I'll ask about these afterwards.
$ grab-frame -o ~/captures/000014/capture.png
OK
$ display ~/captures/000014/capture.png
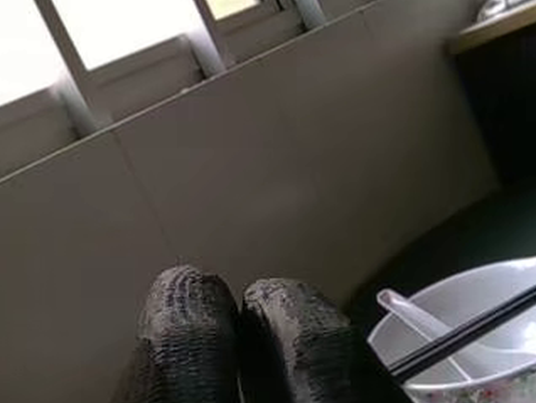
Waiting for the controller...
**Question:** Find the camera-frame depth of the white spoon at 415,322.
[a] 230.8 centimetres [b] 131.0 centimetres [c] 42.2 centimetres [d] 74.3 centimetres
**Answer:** c

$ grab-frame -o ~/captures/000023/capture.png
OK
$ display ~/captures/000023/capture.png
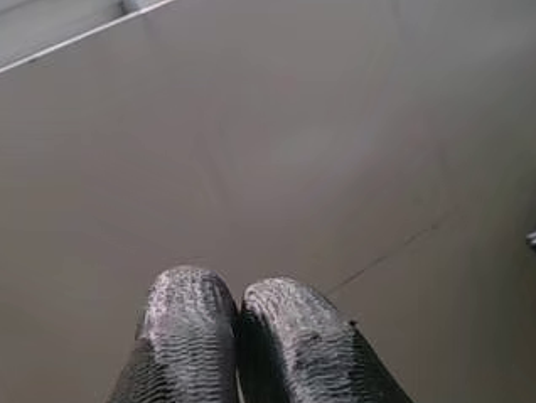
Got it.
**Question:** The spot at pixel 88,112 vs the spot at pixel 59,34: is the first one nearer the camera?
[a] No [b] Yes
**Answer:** b

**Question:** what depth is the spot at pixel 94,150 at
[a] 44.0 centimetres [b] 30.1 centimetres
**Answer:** a

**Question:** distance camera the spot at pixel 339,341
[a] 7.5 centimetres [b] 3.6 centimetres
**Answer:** a

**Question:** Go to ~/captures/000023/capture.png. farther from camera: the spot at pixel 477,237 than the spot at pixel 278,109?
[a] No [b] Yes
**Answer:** b

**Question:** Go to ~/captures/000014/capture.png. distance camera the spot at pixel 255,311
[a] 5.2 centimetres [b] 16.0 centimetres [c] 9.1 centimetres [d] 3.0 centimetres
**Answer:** c

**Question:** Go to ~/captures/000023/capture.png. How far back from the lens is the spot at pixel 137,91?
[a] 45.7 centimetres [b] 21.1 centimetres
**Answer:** a

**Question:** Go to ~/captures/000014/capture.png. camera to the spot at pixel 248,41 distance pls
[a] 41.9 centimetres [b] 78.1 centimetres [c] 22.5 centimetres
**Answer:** b

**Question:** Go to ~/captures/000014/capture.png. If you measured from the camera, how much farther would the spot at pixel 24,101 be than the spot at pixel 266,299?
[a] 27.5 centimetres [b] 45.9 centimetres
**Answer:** b

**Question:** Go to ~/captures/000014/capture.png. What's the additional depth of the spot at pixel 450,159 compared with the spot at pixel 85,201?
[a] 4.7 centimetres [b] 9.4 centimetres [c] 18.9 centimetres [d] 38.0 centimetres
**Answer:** d

